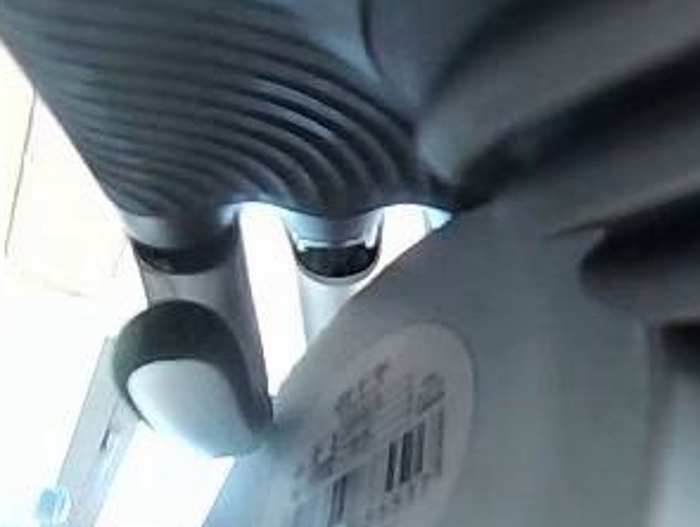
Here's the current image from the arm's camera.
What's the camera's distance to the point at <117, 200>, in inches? 4.1in.
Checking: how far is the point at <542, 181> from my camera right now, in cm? 6.9cm.
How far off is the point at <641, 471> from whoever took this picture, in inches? 2.2in.
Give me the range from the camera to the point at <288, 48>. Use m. 0.073m.
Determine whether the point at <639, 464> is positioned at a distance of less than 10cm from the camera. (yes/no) Yes.
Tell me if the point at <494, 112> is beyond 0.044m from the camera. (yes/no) Yes.
